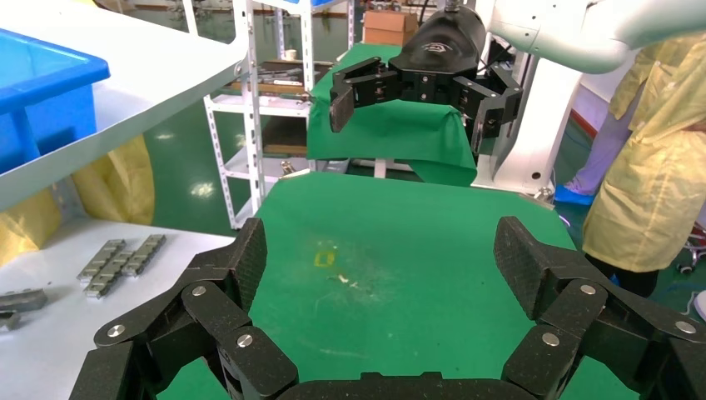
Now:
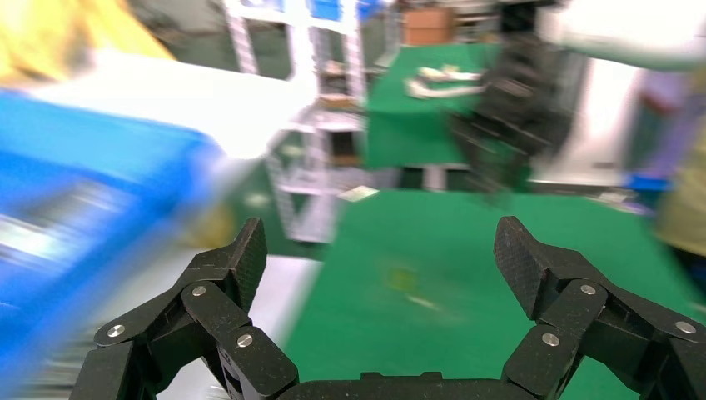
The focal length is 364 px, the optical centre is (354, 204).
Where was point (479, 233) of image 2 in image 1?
[411, 218]
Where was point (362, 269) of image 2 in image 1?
[288, 245]
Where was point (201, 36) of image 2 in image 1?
[149, 8]
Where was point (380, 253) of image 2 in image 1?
[308, 231]
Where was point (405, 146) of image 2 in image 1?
[349, 136]
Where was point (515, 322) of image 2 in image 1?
[436, 303]
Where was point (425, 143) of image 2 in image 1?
[370, 135]
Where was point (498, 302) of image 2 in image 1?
[421, 284]
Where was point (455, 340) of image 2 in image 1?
[375, 318]
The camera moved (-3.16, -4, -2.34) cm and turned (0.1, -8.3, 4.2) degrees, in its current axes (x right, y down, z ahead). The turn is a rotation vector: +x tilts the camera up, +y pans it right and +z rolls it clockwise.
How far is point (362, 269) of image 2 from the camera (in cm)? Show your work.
Match in image 1: (288, 245)
Lens distortion: small
With the camera's turn undone = (288, 245) rotated by (-0.1, 8.3, -4.2) degrees = (345, 248)
Disparity in y = 248 - 269 = -21 px
Pixels from centre = 248 - 204 = 44 px
Depth = (focal length * move down - pixels from centre * move ahead) / disparity = (364 * (-4) - 44 * (-2.34)) / (-21) = (-1456 - (-102.96)) / (-21) = -1353.04 / (-21) = 64.4 cm
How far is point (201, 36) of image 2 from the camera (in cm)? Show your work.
Match in image 1: (149, 8)
Lens distortion: small
With the camera's turn undone = (149, 8) rotated by (-0.1, 8.3, -4.2) degrees = (201, 35)
Disparity in y = 35 - 36 = -1 px, too small to triangulate
Depth by eye: about 430.7 cm
